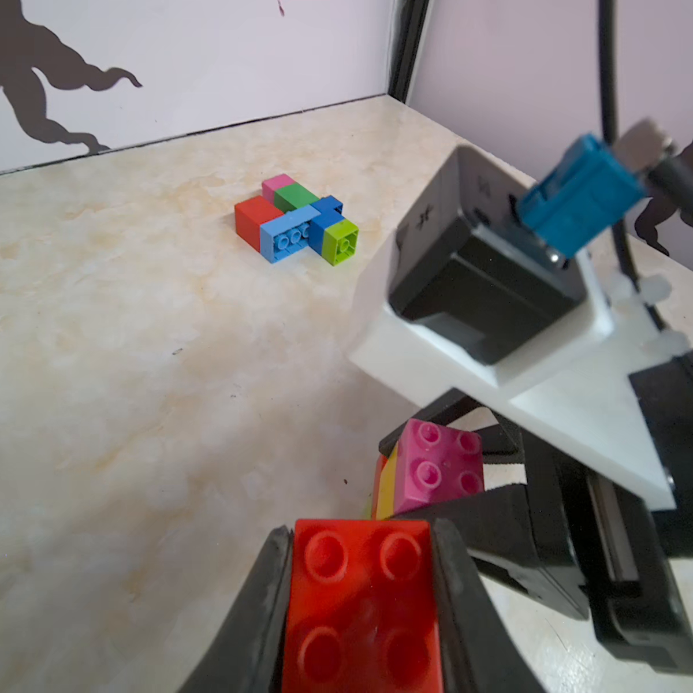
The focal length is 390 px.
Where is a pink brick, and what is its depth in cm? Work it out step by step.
Location: (439, 465)
Opposite edges: (397, 466), (482, 469)
Apparent size = √((482 − 397)² + (469 − 466)²) = 85 px
Physical size ≈ 3.3 cm
Distance from the camera = focal length × physical size / apparent size = 390 × 3.3 / 85 = 15.1 cm
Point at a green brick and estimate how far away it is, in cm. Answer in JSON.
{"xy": [339, 243], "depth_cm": 38.7}
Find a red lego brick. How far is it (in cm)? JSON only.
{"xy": [362, 612], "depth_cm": 7.5}
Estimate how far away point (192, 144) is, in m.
0.500
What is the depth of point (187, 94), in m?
0.528
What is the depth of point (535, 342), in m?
0.081
